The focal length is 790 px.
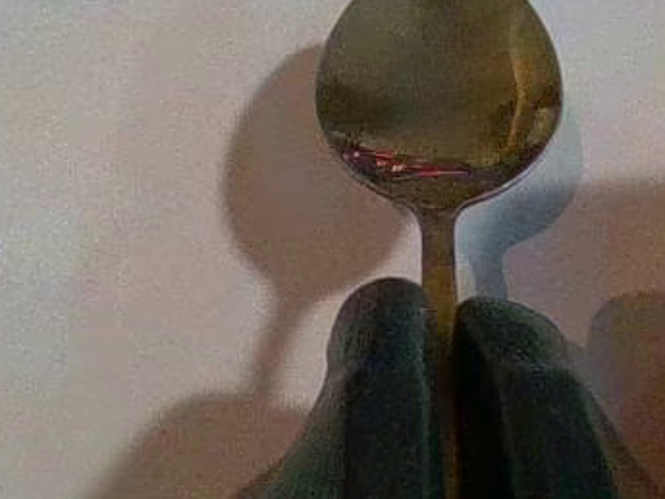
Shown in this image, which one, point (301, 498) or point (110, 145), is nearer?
point (301, 498)

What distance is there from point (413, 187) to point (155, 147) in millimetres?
49

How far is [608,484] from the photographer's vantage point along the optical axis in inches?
2.48

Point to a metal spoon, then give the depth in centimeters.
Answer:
[438, 68], 12.9 centimeters

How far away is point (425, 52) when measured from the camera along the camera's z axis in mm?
131

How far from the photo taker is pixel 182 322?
4.97 inches

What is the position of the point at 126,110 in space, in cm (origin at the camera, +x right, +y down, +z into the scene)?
(-3.8, -2.5, 14.6)

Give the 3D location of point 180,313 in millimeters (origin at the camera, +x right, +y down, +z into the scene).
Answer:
(-24, 10, 127)

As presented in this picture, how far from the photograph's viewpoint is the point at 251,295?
0.128 m

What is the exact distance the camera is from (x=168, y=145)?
0.465 feet

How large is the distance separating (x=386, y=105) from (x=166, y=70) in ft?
0.156

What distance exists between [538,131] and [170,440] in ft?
0.244

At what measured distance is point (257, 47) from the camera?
6.13 inches

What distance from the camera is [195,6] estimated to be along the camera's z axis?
0.534ft

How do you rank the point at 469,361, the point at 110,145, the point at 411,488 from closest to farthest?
1. the point at 411,488
2. the point at 469,361
3. the point at 110,145

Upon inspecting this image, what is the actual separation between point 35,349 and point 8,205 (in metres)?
0.027

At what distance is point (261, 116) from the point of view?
0.478 ft

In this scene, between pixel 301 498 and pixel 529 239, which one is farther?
pixel 529 239
